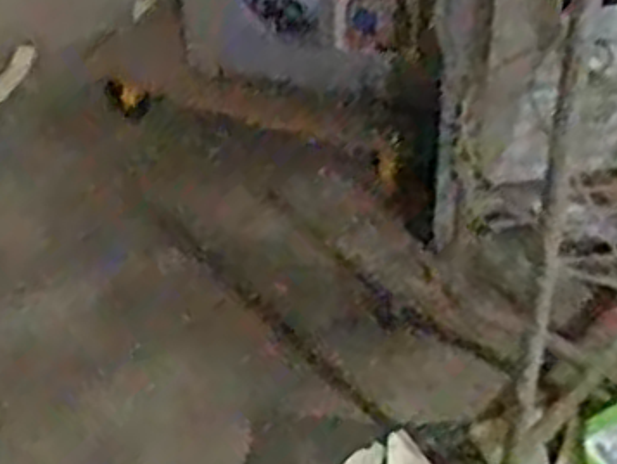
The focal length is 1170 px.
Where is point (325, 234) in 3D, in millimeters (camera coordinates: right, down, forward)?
(19, 3, 1420)

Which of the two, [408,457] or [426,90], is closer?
[408,457]

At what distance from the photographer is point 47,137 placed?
5.360ft

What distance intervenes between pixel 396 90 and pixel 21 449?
0.60 metres

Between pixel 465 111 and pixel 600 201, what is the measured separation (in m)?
0.20

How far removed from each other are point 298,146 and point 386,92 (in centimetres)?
15.3

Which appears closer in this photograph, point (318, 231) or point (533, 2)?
point (533, 2)

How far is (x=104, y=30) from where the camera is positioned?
1.92 metres

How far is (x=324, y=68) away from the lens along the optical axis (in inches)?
58.84

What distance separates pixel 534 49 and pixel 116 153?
66.7cm

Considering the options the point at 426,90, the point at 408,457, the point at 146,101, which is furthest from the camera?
the point at 146,101

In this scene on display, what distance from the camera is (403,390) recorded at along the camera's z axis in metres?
1.31

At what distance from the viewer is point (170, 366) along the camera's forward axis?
4.266 ft

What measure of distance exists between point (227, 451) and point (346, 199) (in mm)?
382

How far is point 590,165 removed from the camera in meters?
1.24

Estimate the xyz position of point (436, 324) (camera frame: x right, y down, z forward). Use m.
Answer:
(0.136, 0.100, 1.289)

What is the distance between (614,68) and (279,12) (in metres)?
0.50

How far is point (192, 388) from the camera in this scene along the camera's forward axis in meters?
1.27

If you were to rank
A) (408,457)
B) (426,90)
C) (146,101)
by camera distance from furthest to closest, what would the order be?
1. (146,101)
2. (426,90)
3. (408,457)

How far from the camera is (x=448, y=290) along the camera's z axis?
1.28m

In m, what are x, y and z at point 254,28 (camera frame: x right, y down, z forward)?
(-0.072, -0.269, 1.565)

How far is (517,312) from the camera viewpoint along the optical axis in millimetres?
1192
